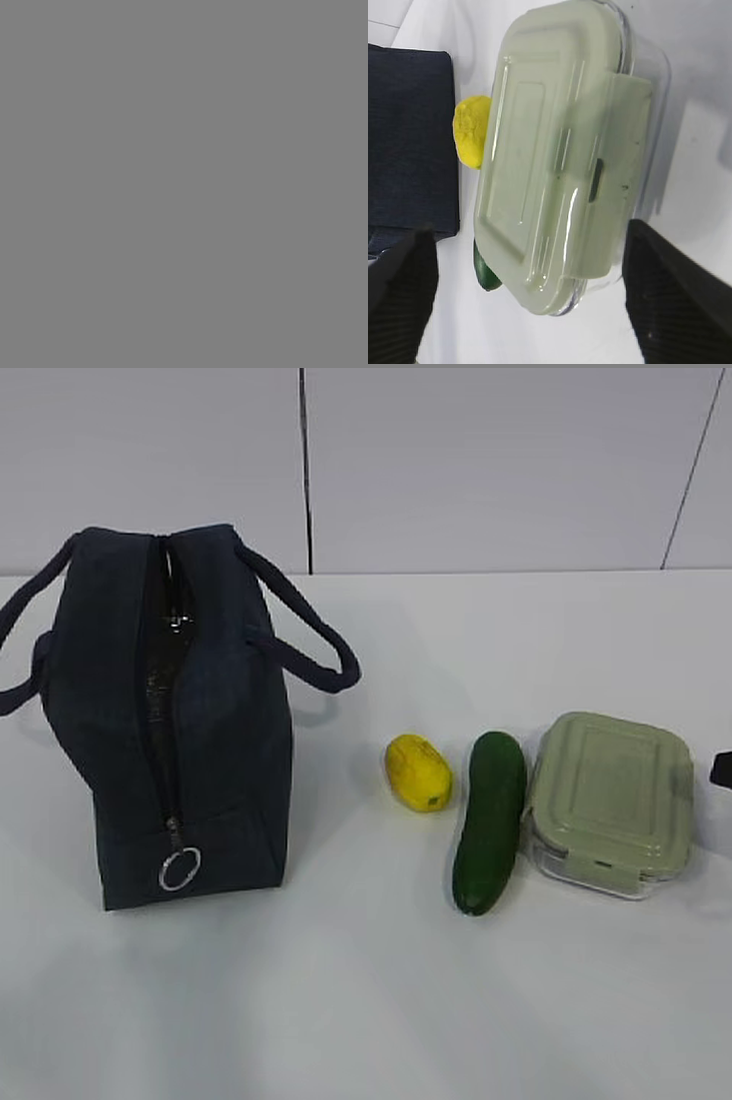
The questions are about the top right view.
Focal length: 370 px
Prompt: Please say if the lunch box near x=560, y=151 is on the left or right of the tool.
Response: right

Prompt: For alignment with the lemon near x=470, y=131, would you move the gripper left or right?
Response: left

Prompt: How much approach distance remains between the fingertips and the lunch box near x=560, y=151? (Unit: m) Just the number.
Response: 0.041

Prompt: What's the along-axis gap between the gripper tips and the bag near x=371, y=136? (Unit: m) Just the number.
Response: 0.254

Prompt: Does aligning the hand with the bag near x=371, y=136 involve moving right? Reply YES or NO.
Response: NO

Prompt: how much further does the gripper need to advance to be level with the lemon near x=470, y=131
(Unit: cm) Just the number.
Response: 18.9

